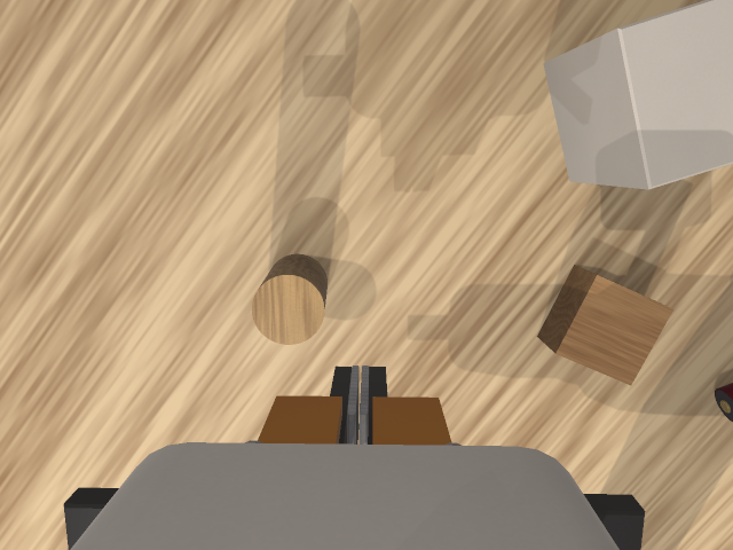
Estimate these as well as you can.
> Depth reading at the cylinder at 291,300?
about 8.4 inches
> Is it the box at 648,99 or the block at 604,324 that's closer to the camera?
the box
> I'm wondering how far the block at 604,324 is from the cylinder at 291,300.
about 5.4 inches
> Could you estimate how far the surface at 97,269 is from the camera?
about 10.0 inches
